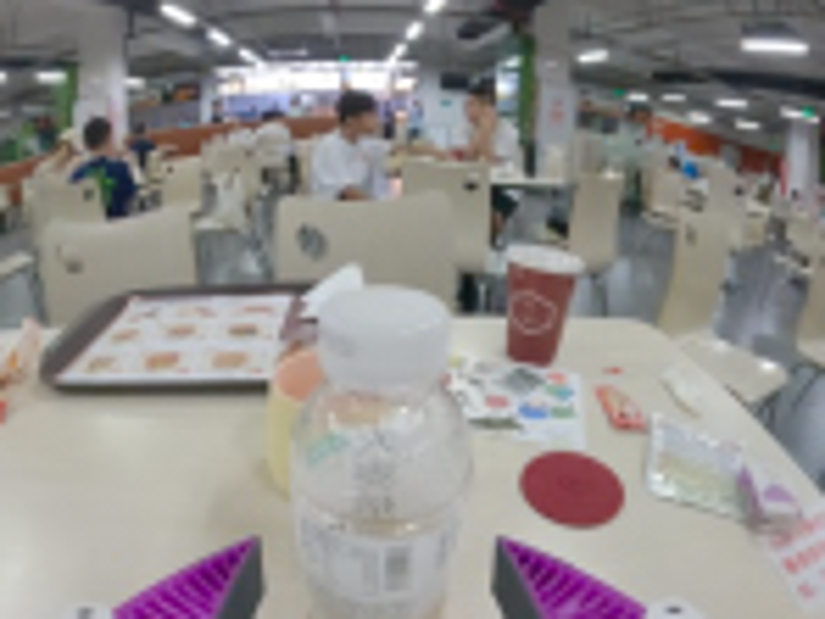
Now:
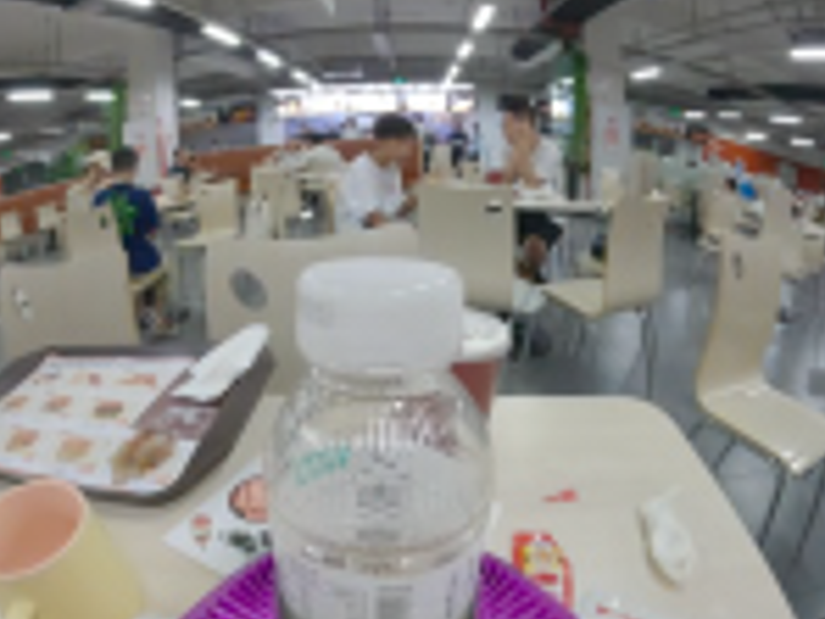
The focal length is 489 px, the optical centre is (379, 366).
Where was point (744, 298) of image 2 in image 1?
[695, 262]
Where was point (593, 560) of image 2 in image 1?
[647, 399]
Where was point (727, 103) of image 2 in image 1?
[671, 86]
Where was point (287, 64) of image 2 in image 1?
[234, 42]
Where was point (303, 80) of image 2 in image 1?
[249, 59]
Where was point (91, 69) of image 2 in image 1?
[42, 50]
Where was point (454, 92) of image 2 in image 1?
[398, 70]
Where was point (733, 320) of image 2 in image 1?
[685, 280]
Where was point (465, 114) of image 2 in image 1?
[407, 91]
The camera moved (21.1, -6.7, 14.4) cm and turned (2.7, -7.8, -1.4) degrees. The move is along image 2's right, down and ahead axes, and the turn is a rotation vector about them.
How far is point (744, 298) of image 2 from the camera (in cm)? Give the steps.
Same point in image 1: (695, 262)
Lens distortion: too large to triangulate
Depth: about 100.9 cm
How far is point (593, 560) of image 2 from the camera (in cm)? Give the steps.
Same point in image 1: (647, 399)
Lens distortion: too large to triangulate
Depth: about 29.4 cm
